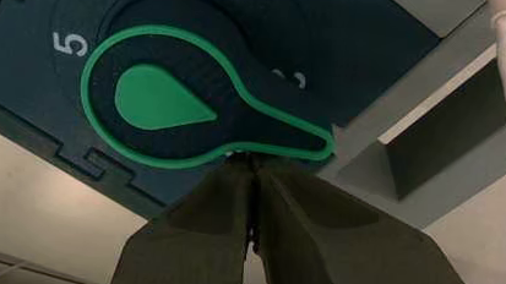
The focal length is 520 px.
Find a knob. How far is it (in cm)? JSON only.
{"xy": [174, 98], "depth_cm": 12.5}
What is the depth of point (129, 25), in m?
0.12
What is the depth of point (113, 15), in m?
0.14
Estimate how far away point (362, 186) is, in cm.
16.0
